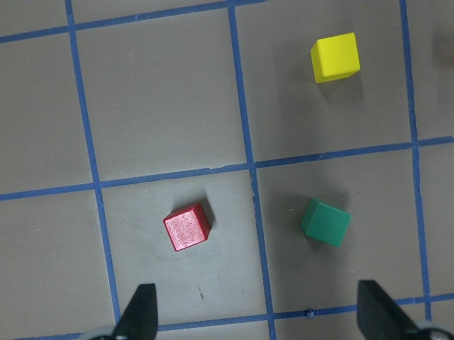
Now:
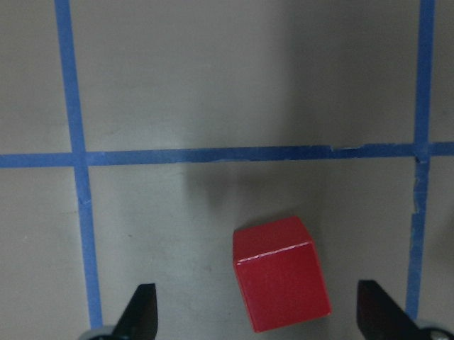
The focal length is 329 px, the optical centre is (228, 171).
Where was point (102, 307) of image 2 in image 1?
[111, 257]
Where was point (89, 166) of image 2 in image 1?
[101, 188]
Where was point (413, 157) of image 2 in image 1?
[247, 169]
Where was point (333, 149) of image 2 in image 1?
[211, 169]
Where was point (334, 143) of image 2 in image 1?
[211, 166]
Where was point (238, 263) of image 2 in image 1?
[166, 220]
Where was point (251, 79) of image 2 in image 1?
[170, 142]
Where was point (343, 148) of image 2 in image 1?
[215, 168]
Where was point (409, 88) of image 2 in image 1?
[240, 139]
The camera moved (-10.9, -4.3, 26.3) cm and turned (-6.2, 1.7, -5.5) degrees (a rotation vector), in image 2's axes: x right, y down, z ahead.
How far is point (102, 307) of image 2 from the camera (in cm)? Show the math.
In image 1: (111, 257)
Lens distortion: small
With the camera's turn undone = (111, 257) rotated by (6.2, -1.7, 5.5) degrees = (96, 209)
Parallax in y = 209 - 307 = -98 px
Pixels from centre = 209 - 171 = 38 px
Depth = (focal length * move down - pixels from centre * move ahead) / parallax = (329 * (-4.3) - 38 * 26.3) / (-98) = (-1414.7 - 999.4) / (-98) = -2414.1 / (-98) = 24.6 cm
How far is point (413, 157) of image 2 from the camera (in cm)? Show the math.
In image 1: (247, 169)
Lens distortion: small
With the camera's turn undone = (247, 169) rotated by (6.2, -1.7, 5.5) degrees = (239, 135)
Parallax in x = 239 - 413 = -174 px
Pixels from centre = 239 - 228 = 11 px
Depth = (focal length * move right - pixels from centre * move ahead) / parallax = (329 * (-10.9) - 11 * 26.3) / (-174) = (-3586.1 - 289.3) / (-174) = -3875.4 / (-174) = 22.3 cm
